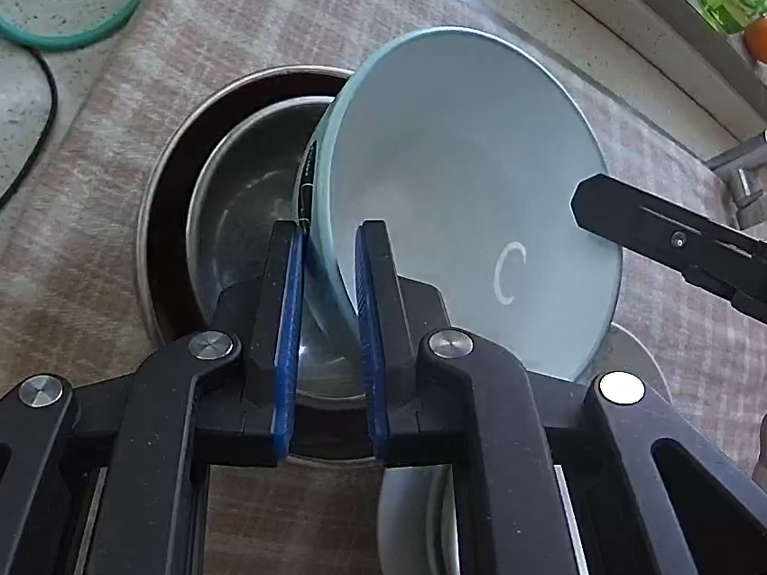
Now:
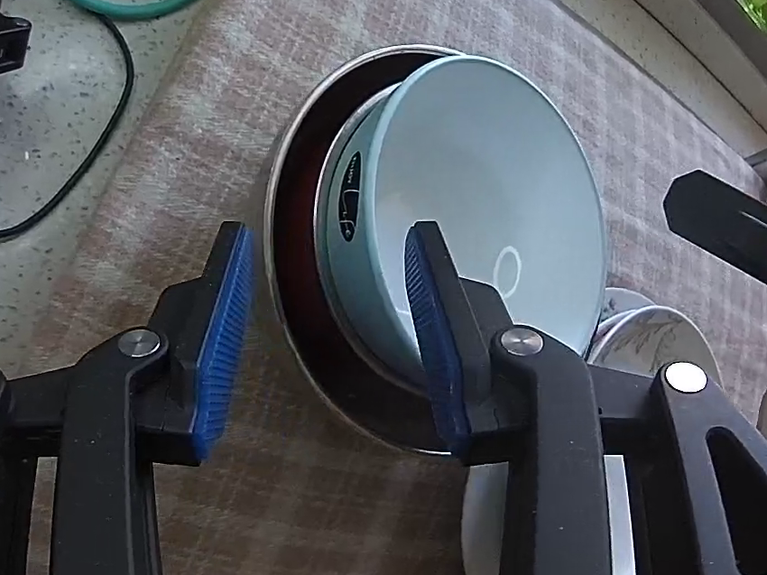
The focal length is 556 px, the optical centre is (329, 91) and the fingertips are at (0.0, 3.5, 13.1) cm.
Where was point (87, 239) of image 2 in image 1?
[7, 255]
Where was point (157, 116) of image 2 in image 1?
[70, 141]
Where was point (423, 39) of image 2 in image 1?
[340, 58]
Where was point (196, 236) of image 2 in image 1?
[107, 252]
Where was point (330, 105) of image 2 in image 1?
[214, 127]
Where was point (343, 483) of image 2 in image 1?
[259, 492]
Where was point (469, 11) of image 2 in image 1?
[390, 28]
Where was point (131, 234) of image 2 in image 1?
[46, 250]
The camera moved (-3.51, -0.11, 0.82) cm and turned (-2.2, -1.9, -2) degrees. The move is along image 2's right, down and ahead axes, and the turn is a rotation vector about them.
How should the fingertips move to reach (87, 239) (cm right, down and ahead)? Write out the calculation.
Same point in image 1: (7, 255)
Lens distortion: too large to triangulate
Depth by eye ≈ 18.4 cm
Right of the camera ≈ -8.8 cm
Down from the camera ≈ 5.4 cm
From the fingertips = (right, down, depth) − fingertips = (-8.8, 5.4, 18.4) − (0.0, 3.5, 13.1) = (-8.8, 1.9, 5.3) cm
Between the fingers? no
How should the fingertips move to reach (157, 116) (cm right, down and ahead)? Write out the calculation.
Same point in image 1: (70, 141)
Lens distortion: too large to triangulate
Depth by eye ≈ 21.3 cm
Right of the camera ≈ -6.8 cm
Down from the camera ≈ 1.0 cm
From the fingertips = (right, down, depth) − fingertips = (-6.8, 1.0, 21.3) − (0.0, 3.5, 13.1) = (-6.8, -2.5, 8.2) cm
Between the fingers? no
